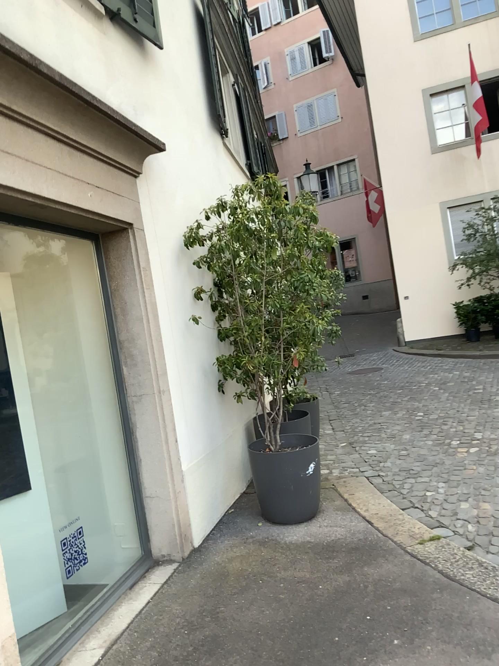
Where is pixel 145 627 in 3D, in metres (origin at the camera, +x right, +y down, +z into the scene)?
(-0.53, 1.49, 2.79)

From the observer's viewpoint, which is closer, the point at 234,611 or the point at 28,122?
the point at 28,122

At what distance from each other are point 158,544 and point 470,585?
1892 mm

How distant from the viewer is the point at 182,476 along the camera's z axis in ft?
12.1

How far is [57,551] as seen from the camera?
3.79 meters

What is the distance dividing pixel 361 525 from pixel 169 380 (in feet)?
5.34

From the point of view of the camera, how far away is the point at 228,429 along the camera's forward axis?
186 inches

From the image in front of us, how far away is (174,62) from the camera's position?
494cm

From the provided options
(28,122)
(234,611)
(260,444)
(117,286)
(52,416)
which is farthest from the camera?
(260,444)

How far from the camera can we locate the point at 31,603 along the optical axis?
11.6 feet

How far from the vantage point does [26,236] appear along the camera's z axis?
3738 millimetres

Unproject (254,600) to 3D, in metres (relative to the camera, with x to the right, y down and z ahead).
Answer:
(0.02, 1.42, 2.91)

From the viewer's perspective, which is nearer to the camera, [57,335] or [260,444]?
[57,335]

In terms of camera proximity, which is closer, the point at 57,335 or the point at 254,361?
the point at 57,335

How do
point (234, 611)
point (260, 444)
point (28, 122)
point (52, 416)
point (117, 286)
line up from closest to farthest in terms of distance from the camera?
1. point (28, 122)
2. point (234, 611)
3. point (117, 286)
4. point (52, 416)
5. point (260, 444)

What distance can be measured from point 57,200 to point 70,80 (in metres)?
0.61

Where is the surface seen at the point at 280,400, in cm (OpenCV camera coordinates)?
(23, 54, 429)

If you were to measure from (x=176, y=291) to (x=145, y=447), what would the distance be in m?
1.16

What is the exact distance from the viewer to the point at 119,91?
363 cm

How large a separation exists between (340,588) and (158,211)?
2.70 meters

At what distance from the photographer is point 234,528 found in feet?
12.9

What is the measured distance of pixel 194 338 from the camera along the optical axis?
422 cm

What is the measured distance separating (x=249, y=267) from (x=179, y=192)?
0.83m
